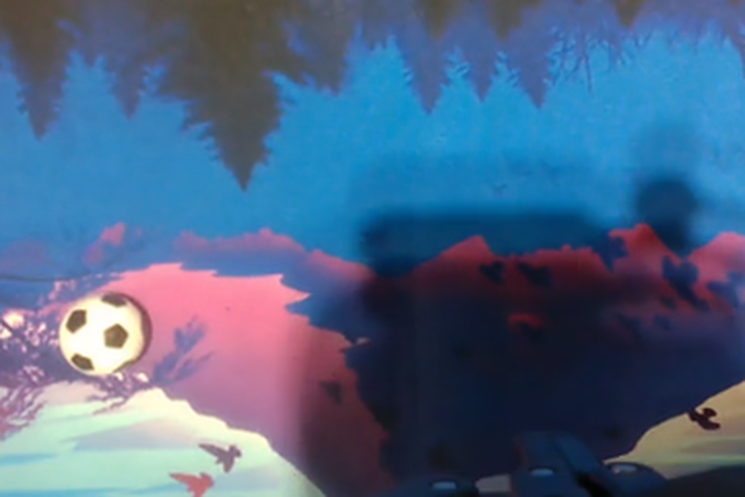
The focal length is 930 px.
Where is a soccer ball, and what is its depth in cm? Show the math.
Position in the image: (106, 322)
Edge pixels: (58, 334), (149, 334)
Size in pixels = 149 − 58 = 91 px
Actual size ≈ 3.7 cm
Distance = focal length × actual size ÷ size in pixels = 930 × 3.7 ÷ 91 = 37.8 cm
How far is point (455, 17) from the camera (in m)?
0.40
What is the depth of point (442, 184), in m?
0.42
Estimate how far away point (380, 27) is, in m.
0.40
